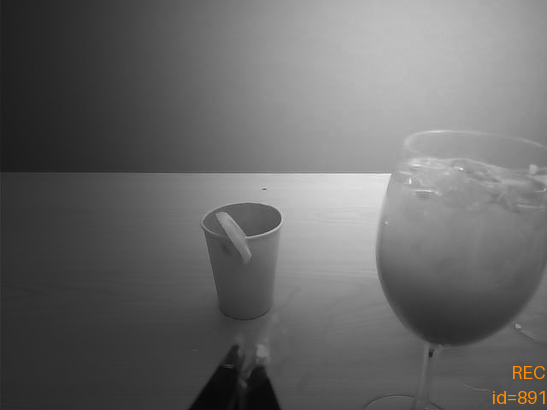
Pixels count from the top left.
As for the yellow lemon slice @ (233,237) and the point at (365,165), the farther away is the point at (365,165).
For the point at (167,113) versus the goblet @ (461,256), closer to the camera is the goblet @ (461,256).
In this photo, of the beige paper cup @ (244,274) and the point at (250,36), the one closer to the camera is the beige paper cup @ (244,274).
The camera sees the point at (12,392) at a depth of eleven inches.
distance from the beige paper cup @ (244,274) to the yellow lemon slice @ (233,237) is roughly two inches
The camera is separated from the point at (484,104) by twenty-seven inches.
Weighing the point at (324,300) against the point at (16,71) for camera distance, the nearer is the point at (324,300).
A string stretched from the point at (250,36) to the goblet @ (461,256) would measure twenty-three inches.
